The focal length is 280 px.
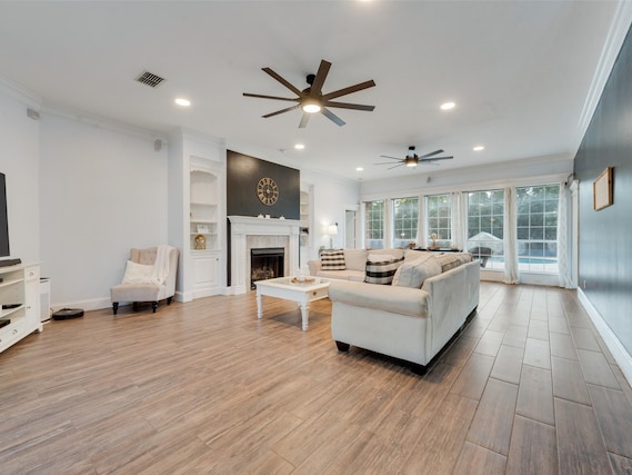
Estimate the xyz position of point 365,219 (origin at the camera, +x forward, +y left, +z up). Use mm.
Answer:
(9297, -1652, 582)

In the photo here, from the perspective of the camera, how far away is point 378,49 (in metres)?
2.68

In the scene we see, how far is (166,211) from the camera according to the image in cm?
519

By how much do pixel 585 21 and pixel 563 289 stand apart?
5361 millimetres

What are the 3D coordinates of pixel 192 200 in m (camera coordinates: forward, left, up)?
(5.32, 2.29, 0.68)

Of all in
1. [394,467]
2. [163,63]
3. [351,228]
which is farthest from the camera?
[351,228]

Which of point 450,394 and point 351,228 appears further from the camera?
point 351,228

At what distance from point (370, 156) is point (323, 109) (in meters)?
3.31

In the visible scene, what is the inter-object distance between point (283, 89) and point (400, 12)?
1.61 metres

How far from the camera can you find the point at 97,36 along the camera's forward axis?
8.42 feet

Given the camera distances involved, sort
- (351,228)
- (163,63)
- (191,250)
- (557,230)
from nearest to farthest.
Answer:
(163,63), (191,250), (557,230), (351,228)

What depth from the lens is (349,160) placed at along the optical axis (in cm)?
669

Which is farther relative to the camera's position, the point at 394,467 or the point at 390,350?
the point at 390,350

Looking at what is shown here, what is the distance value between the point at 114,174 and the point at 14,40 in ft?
7.07

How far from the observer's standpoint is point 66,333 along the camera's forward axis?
3342mm

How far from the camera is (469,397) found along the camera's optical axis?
1978 millimetres

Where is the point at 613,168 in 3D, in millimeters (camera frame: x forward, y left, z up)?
(2711, -2892, 668)

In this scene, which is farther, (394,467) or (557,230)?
(557,230)

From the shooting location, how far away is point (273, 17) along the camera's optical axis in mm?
2301

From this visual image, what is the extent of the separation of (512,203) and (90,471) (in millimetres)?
8014

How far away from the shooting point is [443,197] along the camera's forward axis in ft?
25.6

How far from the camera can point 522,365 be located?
2.47 meters

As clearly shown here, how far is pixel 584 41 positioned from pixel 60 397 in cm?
517
